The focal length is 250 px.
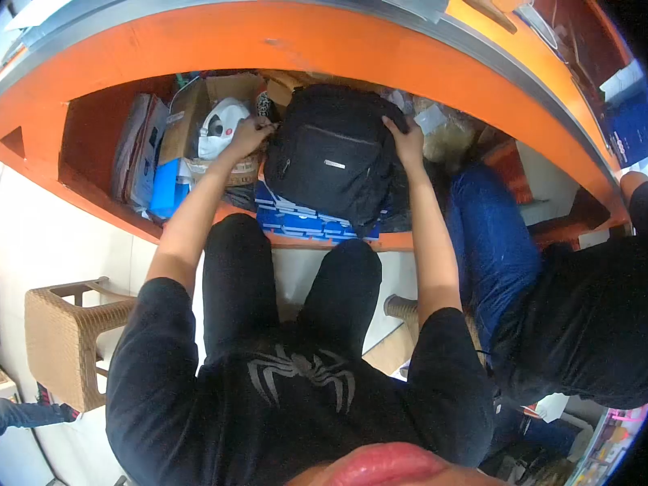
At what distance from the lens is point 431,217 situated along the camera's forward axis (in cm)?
39.6

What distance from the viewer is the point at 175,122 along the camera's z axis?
55.2 centimetres

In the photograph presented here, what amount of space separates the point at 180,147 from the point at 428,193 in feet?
1.96

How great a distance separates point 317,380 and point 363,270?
50.4 cm

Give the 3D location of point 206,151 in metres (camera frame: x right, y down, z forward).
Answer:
(-0.303, -0.245, 0.571)

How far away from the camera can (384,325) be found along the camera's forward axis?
962 millimetres

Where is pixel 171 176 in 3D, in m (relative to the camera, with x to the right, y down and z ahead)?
(-0.409, -0.184, 0.567)

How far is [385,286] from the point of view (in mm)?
1001

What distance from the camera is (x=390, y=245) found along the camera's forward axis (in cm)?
82.7

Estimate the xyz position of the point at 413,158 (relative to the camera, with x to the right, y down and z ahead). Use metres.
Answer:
(0.165, -0.152, 0.416)

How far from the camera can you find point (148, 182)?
54.9 centimetres

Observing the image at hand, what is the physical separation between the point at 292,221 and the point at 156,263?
470 mm

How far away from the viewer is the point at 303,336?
1.861 feet

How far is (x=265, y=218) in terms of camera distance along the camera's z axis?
70.8 centimetres

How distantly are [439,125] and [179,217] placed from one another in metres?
0.94

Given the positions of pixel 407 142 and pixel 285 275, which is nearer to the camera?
pixel 407 142

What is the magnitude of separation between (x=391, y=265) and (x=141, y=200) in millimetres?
930

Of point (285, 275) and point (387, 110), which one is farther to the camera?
point (285, 275)

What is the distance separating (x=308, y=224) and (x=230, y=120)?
0.37m

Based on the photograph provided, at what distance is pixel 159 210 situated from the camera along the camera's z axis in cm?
56.9
